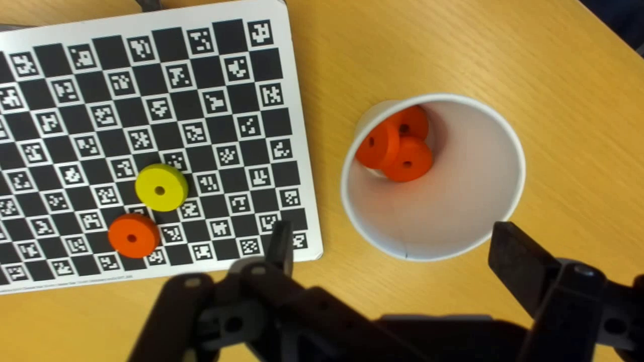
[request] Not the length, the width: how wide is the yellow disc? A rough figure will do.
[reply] roughly 4 centimeters
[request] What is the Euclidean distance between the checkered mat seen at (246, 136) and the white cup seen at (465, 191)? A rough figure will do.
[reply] roughly 15 centimeters
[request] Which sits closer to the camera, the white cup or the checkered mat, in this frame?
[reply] the white cup
